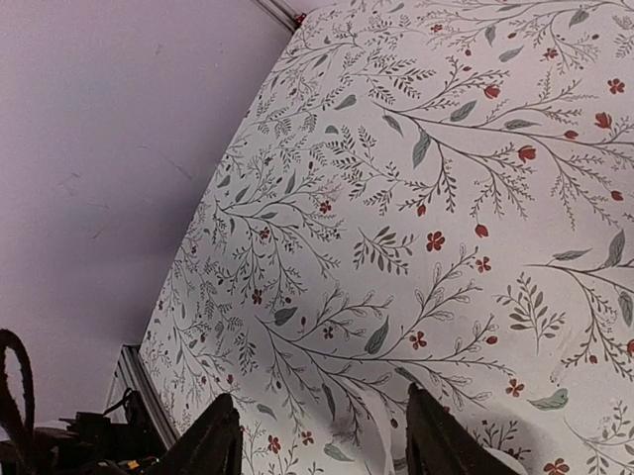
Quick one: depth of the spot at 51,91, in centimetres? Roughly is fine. 37 cm
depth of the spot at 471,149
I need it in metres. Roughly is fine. 0.26 m
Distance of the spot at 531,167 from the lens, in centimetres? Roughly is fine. 22 cm
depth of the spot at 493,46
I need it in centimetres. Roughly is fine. 27 cm
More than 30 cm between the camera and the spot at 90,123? Yes
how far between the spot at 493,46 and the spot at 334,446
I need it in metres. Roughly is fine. 0.41 m
